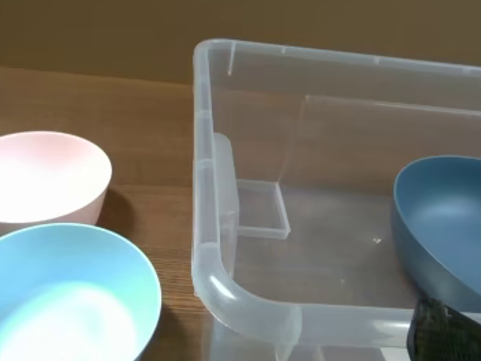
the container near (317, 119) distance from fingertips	12.7 in
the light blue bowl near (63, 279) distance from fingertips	8.9 in
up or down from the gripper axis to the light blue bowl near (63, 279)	down
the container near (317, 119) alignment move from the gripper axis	right: 4.1 in, then down: 2.6 in
